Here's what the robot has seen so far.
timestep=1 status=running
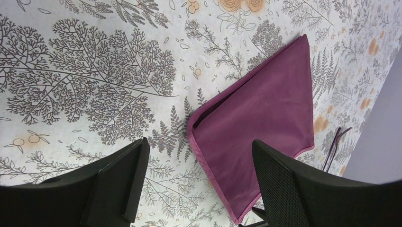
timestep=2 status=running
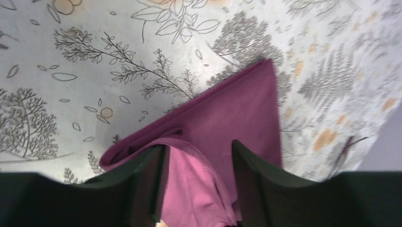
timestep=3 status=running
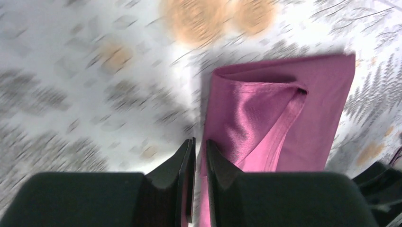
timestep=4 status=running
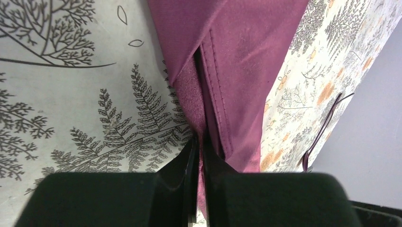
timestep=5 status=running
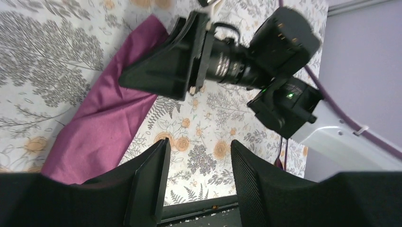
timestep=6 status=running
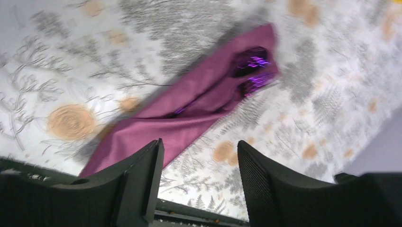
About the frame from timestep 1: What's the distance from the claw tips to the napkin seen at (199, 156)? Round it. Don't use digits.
ten centimetres
